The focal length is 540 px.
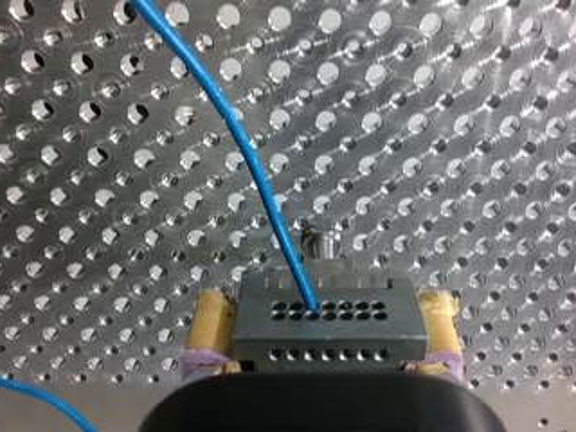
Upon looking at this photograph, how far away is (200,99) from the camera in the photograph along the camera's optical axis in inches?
9.18

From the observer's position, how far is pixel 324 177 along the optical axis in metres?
0.247

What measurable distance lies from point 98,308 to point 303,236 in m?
0.115

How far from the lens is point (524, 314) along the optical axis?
279 mm

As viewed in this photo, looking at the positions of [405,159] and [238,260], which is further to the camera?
[238,260]

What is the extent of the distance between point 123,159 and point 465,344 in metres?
0.200

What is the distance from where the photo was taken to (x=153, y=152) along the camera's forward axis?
0.804 feet

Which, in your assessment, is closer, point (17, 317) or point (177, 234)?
point (177, 234)

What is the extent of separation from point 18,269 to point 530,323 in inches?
10.38

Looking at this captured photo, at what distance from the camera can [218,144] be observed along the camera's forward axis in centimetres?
24.2

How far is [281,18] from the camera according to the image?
8.57 inches

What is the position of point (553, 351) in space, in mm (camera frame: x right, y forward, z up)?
(146, 291, -75)

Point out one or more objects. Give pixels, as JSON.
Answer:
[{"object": "dark grey connector", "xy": [330, 324]}, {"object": "cable", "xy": [240, 143]}]

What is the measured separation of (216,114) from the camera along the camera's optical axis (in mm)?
236

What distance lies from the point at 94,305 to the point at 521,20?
0.239m

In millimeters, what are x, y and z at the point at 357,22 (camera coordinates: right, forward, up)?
(28, 217, 77)

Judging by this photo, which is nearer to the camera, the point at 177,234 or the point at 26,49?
the point at 26,49

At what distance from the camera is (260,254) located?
0.268m
